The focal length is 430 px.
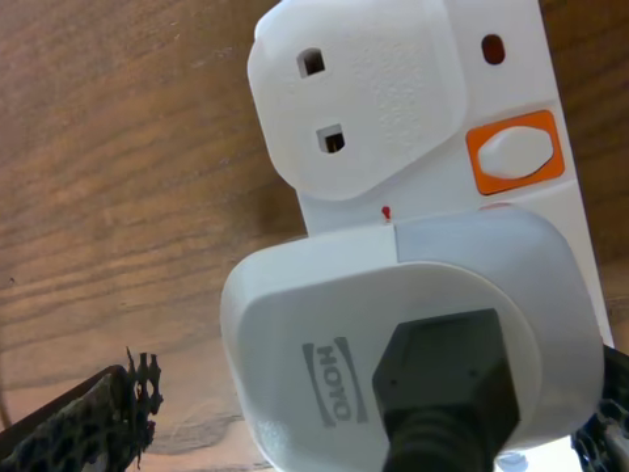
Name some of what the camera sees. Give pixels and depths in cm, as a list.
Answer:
- white adapter [402, 342]: 6.3 cm

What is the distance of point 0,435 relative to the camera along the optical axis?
0.225 ft

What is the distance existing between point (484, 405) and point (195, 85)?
12.8 centimetres

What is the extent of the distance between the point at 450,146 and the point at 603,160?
52 mm

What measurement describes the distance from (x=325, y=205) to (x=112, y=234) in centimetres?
9.1

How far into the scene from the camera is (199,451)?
0.16m

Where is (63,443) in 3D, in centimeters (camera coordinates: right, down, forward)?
(-4.4, 3.6, 7.6)

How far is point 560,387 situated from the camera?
68mm

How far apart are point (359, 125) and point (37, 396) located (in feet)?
0.56

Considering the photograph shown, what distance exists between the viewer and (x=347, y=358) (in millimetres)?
74

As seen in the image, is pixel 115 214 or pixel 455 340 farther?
pixel 115 214

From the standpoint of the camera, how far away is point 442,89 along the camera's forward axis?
0.300 feet

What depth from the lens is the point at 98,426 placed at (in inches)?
3.36

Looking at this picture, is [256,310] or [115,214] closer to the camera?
[256,310]

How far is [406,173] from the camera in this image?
0.10 metres

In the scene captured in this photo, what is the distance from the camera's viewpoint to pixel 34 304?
16.9 cm

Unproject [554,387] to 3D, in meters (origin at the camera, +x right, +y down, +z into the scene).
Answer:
(0.040, 0.025, 0.068)
